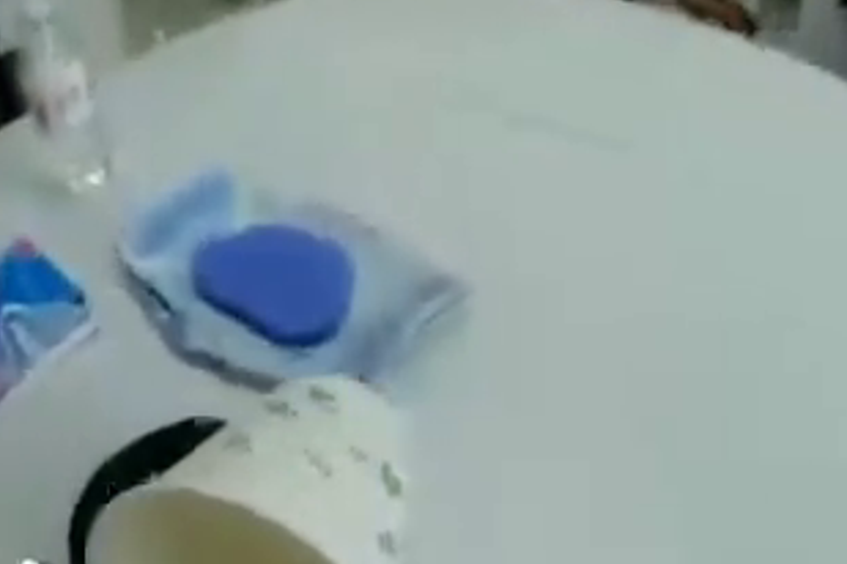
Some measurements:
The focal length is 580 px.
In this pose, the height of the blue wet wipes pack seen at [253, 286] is 0.024 m.
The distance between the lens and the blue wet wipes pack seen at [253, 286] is 0.332 m.
